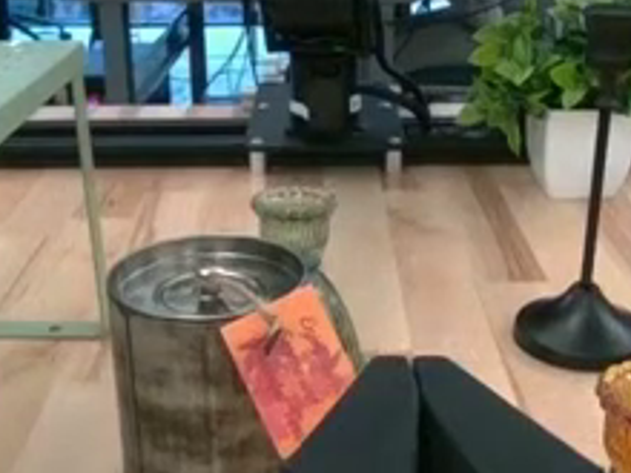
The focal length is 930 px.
Distance from camera: which is greater, pixel column 24, row 288 or pixel column 119, row 50?
Answer: Pixel column 119, row 50
How far off is pixel column 147, row 75 from whoever took this picture? Roughly is fine.
Answer: 243 cm
Estimate the distance between the camera and pixel column 314, row 342. Roughly is fine.
Answer: 32 cm
Depth of pixel column 70, row 265 from the viewer? Roughly is fine.
Answer: 59 cm
